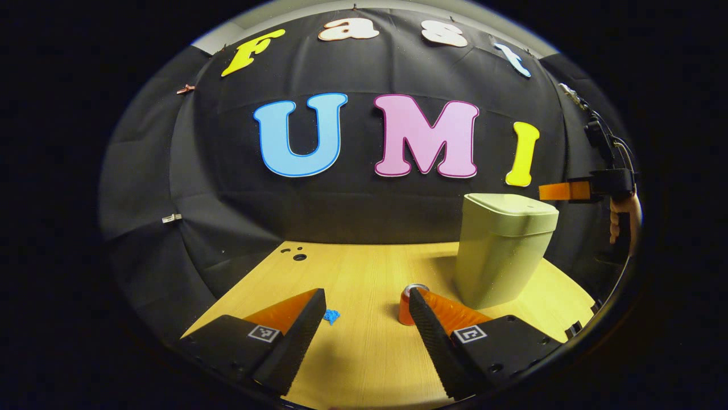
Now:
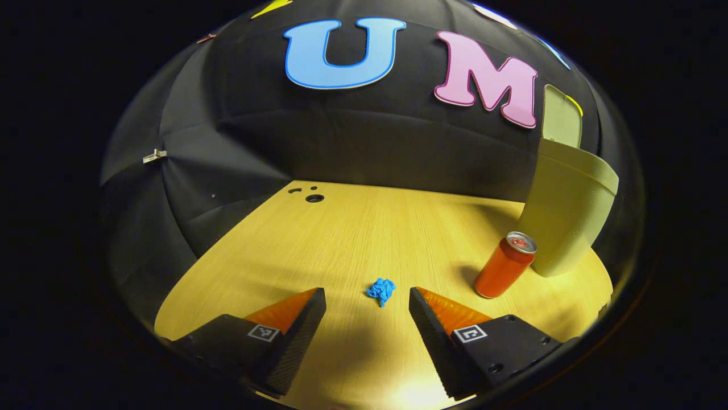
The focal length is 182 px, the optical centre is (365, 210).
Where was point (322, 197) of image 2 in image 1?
[305, 256]
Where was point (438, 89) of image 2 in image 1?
[377, 165]
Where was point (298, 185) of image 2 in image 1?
[288, 246]
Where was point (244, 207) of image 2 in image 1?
[248, 260]
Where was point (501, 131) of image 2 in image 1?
[442, 187]
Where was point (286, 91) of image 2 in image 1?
[268, 176]
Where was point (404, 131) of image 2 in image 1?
[357, 203]
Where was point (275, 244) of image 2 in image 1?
[272, 290]
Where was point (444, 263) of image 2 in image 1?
[380, 303]
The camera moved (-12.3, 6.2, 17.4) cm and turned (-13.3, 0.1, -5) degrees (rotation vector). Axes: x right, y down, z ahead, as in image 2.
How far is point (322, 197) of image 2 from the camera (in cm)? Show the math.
Same point in image 1: (305, 256)
Lens distortion: too large to triangulate
Depth ≈ 51.3 cm
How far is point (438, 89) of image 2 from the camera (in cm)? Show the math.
Same point in image 1: (377, 165)
Lens distortion: too large to triangulate
Depth ≈ 33.3 cm
